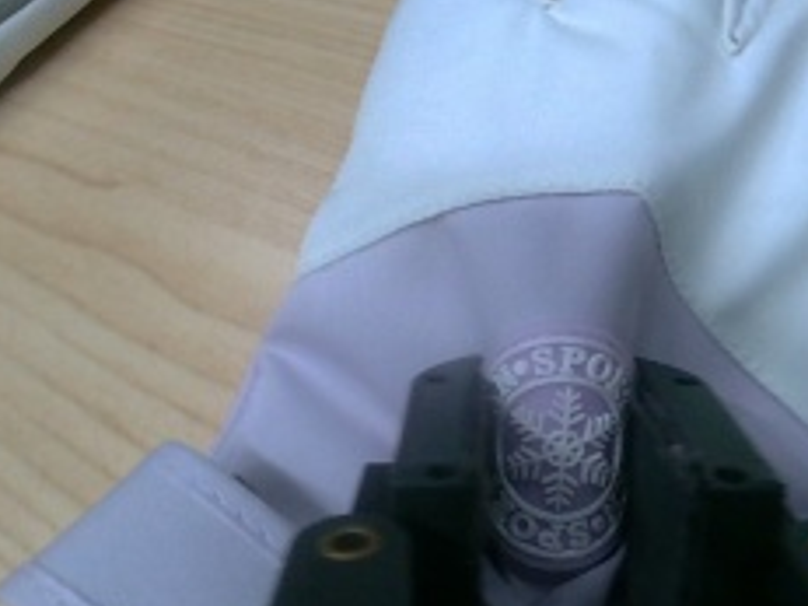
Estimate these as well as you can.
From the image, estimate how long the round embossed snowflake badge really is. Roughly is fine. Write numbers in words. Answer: Three centimetres.
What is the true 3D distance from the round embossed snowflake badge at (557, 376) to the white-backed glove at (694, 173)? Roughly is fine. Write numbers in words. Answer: Three centimetres.
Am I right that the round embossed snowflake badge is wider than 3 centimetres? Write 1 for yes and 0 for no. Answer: 0
